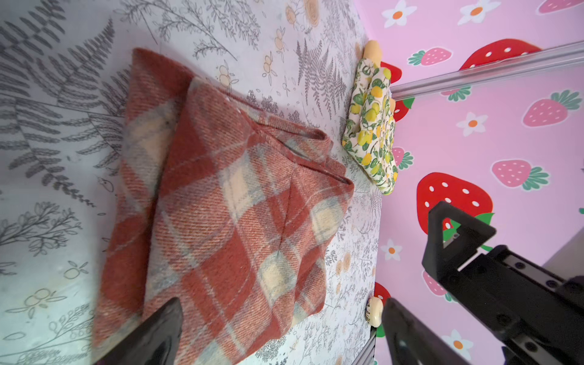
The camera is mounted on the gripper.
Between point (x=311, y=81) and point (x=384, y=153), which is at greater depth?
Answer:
point (x=384, y=153)
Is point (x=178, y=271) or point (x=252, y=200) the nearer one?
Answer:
point (x=178, y=271)
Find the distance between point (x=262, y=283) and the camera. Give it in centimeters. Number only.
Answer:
18.8
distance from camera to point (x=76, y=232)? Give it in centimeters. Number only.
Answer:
11.4
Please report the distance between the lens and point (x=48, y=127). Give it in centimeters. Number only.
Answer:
10.4
